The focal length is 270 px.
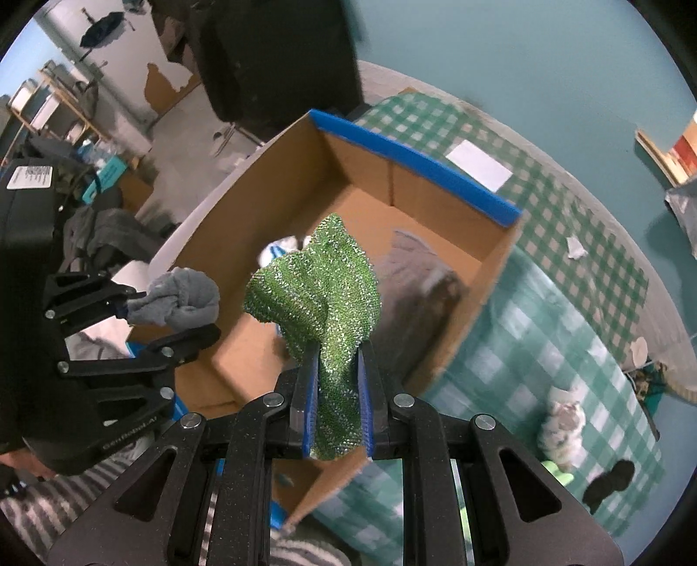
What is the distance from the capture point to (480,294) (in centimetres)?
16.8

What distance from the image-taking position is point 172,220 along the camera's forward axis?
133.5 cm

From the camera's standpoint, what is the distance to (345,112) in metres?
1.053

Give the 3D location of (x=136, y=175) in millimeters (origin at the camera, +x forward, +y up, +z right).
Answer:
(1306, 702, -1335)

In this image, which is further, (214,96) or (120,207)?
(120,207)

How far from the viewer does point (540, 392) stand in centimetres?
21.6

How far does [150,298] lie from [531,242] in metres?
0.772

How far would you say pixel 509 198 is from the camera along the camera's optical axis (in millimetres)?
613

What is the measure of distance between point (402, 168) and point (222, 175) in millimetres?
1408

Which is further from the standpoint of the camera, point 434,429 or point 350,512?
point 350,512

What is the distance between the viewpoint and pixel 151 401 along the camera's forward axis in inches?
3.58

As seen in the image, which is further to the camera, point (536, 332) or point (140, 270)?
point (140, 270)

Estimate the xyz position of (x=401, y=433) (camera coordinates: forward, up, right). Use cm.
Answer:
(6.7, -4.4, 1.8)

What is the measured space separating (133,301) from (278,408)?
126 mm

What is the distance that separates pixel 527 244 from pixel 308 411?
0.722m

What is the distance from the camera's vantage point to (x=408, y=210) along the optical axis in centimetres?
28.9

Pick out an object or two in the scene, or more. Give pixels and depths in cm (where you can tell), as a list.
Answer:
- white card [479,166]: 67.1 cm
- small stuffed toy [562,427]
- sparkly green scrub cloth [318,283]: 12.5 cm
- box [475,296]
- green checked cloth [545,305]: 24.0 cm

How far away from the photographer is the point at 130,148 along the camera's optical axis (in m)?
1.457
